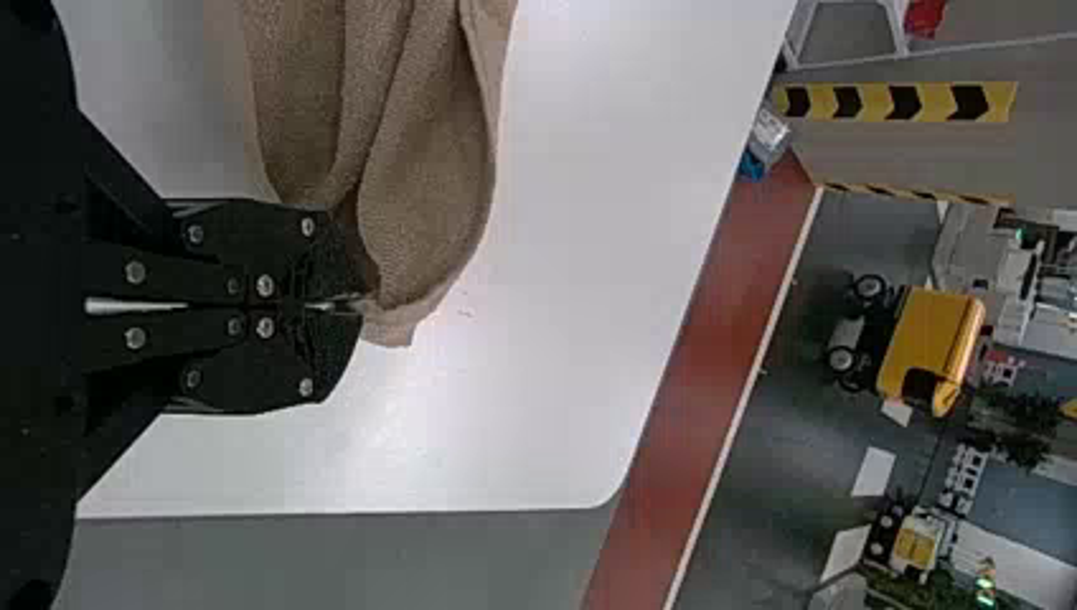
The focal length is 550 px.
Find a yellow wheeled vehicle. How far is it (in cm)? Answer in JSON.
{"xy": [903, 341], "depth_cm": 348.1}
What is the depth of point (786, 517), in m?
4.100
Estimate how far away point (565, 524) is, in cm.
197.3
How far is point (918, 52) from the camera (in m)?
1.862
